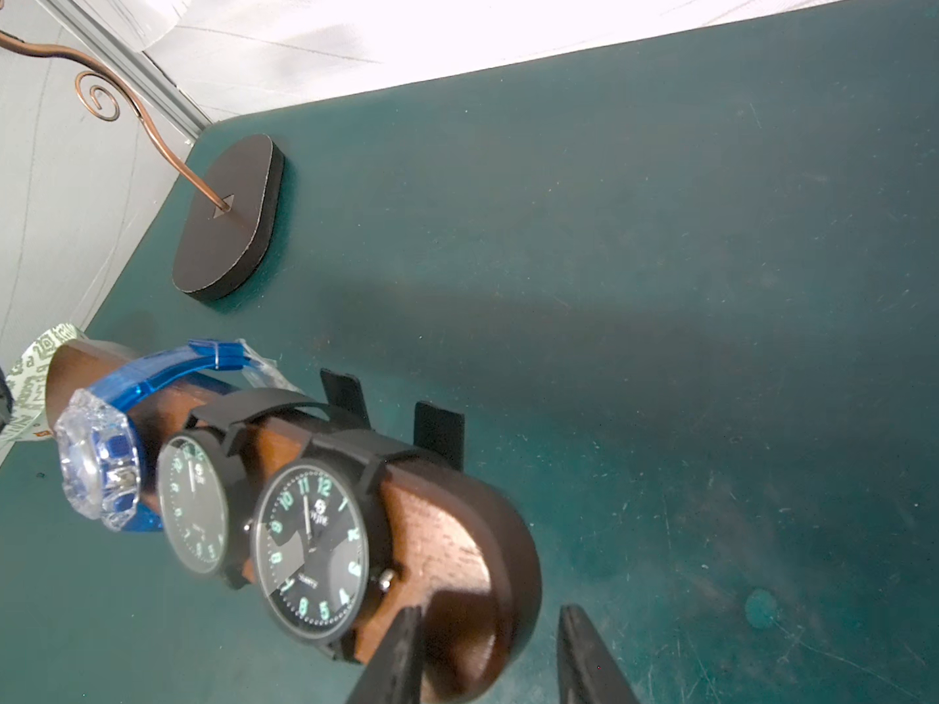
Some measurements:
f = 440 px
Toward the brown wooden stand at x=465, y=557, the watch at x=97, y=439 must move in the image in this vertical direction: down.
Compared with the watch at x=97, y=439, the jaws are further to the right in the image.
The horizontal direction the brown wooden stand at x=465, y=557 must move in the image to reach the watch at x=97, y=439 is left.
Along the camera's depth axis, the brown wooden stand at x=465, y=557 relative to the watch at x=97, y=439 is closer.
